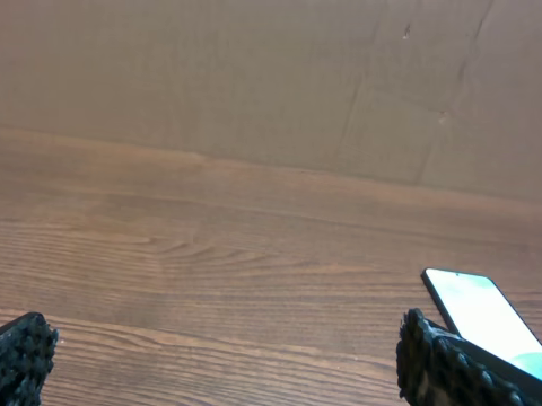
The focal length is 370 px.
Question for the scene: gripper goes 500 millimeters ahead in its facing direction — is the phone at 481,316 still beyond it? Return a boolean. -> False
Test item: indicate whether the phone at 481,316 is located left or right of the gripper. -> Right
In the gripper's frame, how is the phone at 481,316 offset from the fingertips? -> 236 millimeters right, then 173 millimeters down, then 190 millimeters forward
